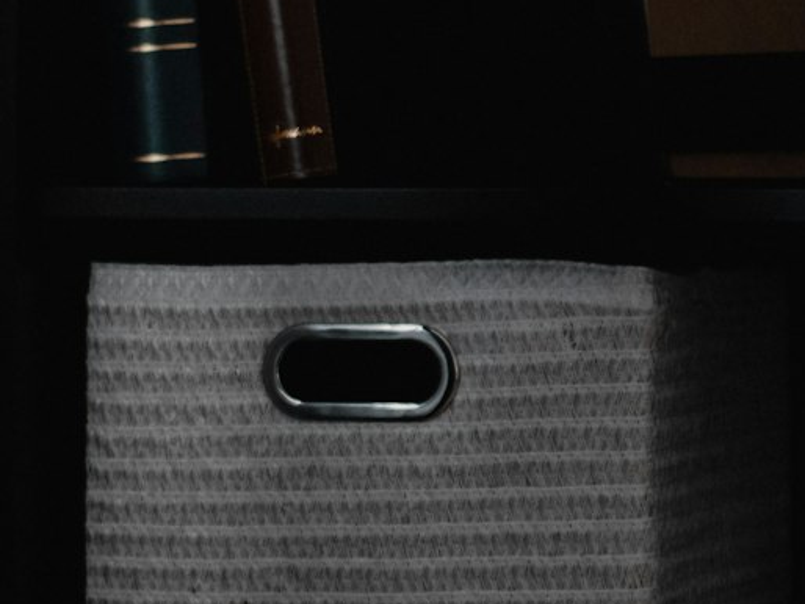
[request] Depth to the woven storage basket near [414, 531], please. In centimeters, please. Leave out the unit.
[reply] 173
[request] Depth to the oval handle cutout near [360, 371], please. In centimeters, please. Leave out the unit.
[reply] 197
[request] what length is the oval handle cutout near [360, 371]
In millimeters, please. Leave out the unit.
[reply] 110
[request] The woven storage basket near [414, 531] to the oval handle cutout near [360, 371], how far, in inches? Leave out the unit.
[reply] 10
